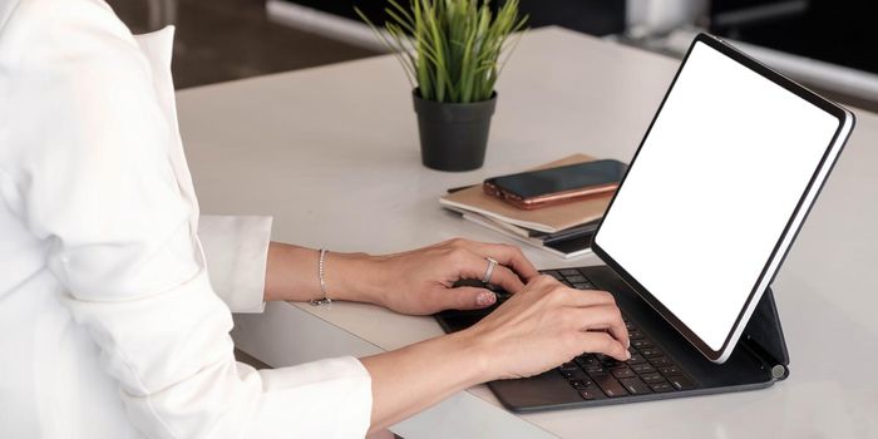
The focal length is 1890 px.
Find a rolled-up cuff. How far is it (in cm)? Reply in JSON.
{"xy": [237, 259], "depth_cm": 168.4}
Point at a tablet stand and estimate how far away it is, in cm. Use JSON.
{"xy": [768, 336], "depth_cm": 152.1}
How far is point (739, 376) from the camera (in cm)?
151.3
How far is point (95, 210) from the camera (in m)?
1.316
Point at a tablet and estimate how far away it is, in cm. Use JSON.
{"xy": [720, 192], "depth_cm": 155.5}
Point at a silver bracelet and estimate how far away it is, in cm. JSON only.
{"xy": [322, 280], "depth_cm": 166.0}
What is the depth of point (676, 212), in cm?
160.2
